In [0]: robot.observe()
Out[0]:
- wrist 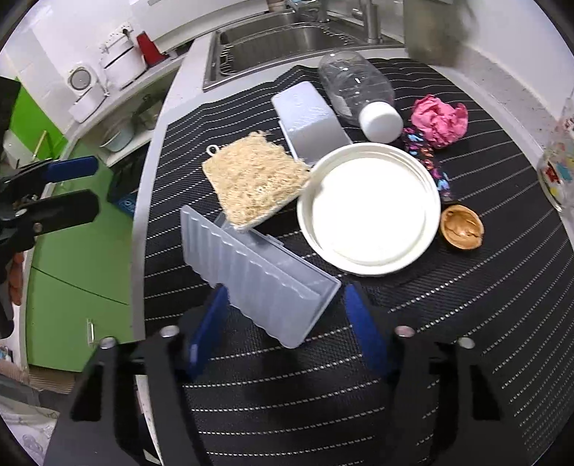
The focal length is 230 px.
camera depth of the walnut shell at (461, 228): 0.129 metres
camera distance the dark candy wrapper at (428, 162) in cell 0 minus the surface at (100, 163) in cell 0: -0.890 metres
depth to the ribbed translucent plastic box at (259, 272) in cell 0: 0.111 metres
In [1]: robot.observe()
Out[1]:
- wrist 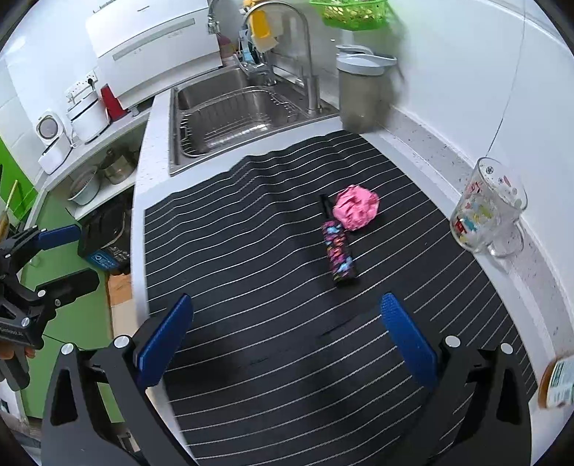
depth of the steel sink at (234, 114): 0.662 metres
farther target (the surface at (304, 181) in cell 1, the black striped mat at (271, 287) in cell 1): The surface at (304, 181) in cell 1
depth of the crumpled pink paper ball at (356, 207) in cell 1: 0.269 metres
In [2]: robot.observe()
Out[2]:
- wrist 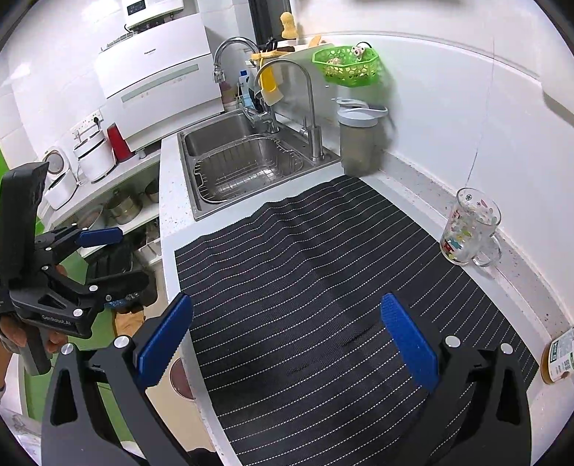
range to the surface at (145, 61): 0.640 metres
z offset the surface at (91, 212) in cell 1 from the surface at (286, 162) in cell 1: 0.732 metres
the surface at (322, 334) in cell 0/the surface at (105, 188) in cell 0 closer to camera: The surface at (322, 334) in cell 0
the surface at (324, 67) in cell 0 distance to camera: 0.184 metres
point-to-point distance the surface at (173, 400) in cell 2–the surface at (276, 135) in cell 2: 1.352 metres
